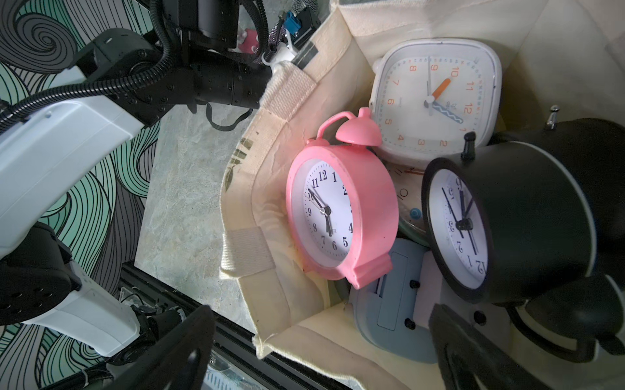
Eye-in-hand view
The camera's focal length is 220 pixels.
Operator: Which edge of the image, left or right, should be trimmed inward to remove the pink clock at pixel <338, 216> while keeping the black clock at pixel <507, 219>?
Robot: left
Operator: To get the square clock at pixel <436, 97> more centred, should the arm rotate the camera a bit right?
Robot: yes
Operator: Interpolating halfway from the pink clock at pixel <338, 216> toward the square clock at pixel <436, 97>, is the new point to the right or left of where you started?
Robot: right
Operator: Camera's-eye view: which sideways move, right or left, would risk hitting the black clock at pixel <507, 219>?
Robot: right
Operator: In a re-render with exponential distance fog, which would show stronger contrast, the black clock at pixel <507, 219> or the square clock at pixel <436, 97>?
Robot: the black clock
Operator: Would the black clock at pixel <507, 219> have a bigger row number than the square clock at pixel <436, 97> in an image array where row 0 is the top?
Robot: yes
